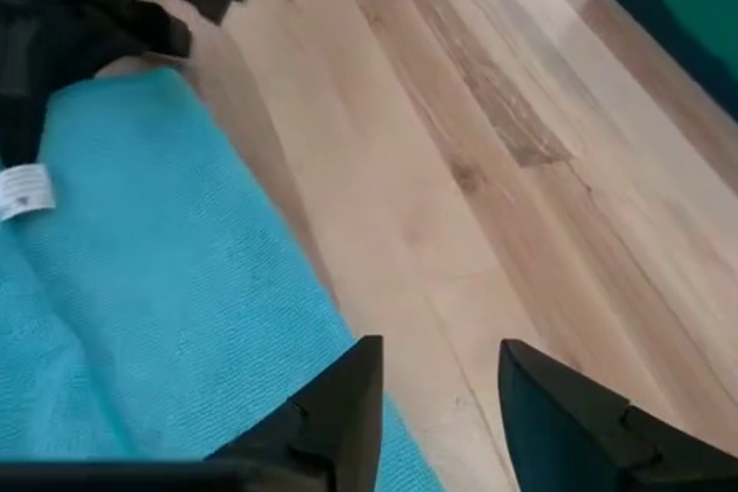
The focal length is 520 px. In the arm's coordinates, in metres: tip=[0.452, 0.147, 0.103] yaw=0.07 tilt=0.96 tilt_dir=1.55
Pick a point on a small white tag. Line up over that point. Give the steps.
Small white tag: pixel (18, 186)
Where the gripper would land: (385, 475)
Error right in the picture ≈ -0.168 m
Error up in the picture ≈ 0.113 m
Picture right, in the arm's axes = (cos(yaw), sin(yaw)) = (cos(0.07), sin(0.07)) = (0.998, 0.070)
Picture up, in the arm's axes = (-sin(yaw), cos(yaw)) = (-0.070, 0.998)
Move = error right × picture right + error up × picture up = -0.168 × (0.998, 0.070) + 0.113 × (-0.070, 0.998) = (-0.176, 0.101) m
Target = tip + move = (0.452, 0.147) + (-0.176, 0.101) = (0.276, 0.248) m
Distance to move = √((-0.176)² + 0.101²) = 0.203 m
Lined up before the move (within 0.02 m)? 0.203 ≥ 0.02, so no
